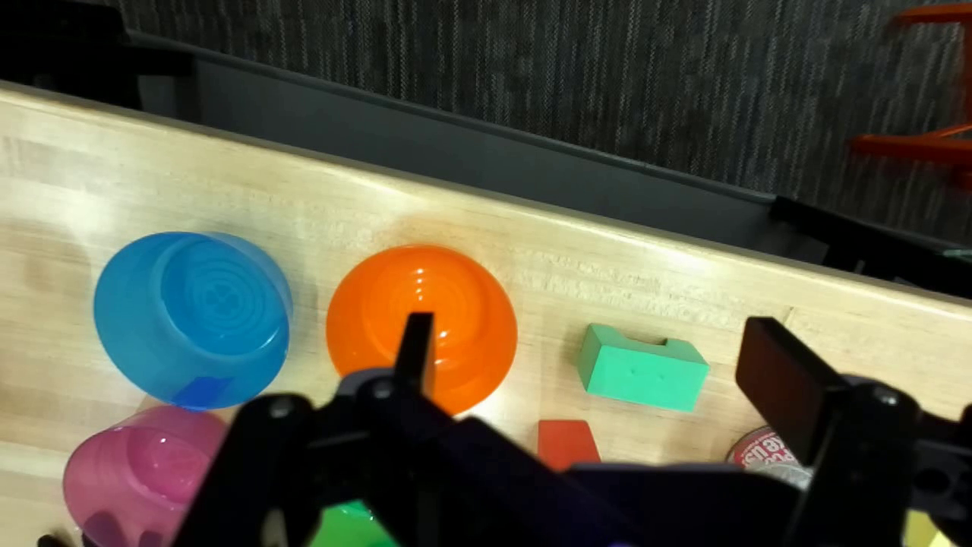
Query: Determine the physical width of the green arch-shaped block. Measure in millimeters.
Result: 42 millimeters
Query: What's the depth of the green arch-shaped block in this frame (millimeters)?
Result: 366 millimeters
